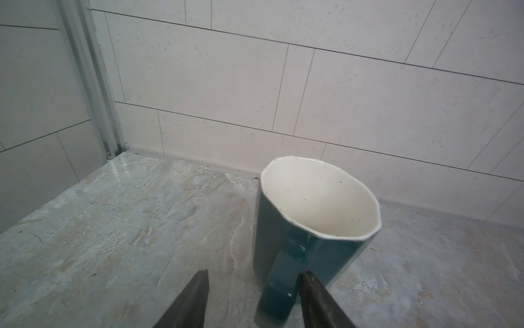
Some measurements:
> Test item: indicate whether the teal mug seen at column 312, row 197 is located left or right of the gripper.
right
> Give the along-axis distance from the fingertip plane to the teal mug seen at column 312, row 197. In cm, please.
~8.1 cm
